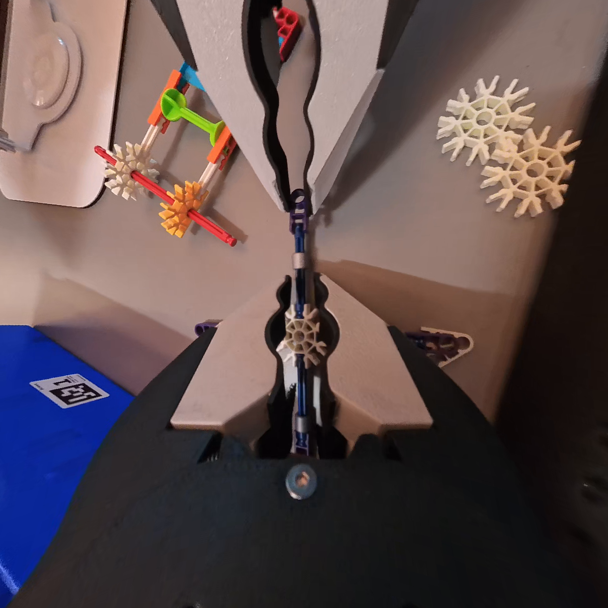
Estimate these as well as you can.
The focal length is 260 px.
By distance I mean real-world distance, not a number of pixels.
* **distance the spot at [144, 167] to the spot at [218, 31]:** 13.5 centimeters
* **distance from camera to the spot at [312, 23]:** 7.6 centimeters
* **farther from lens, the spot at [168, 259] or the spot at [408, 582]:** the spot at [168, 259]
* **direct distance the spot at [168, 259]–the spot at [312, 23]:** 16.6 centimeters
